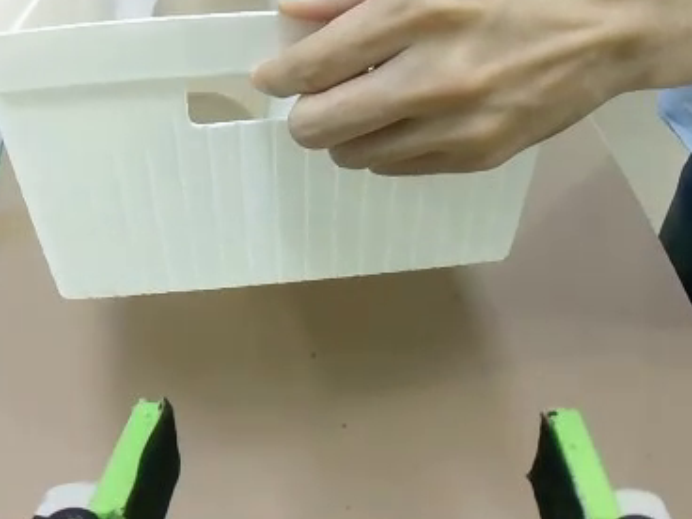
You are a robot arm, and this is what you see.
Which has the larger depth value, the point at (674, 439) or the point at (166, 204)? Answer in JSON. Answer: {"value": "point at (674, 439)"}
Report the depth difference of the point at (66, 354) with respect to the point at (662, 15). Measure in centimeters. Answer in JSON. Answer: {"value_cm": 28.8}
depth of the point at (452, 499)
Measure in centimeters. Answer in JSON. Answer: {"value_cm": 44.7}
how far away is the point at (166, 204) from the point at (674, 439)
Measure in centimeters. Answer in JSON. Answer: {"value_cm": 41.1}
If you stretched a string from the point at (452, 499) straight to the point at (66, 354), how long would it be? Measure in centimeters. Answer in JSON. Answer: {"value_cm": 31.1}
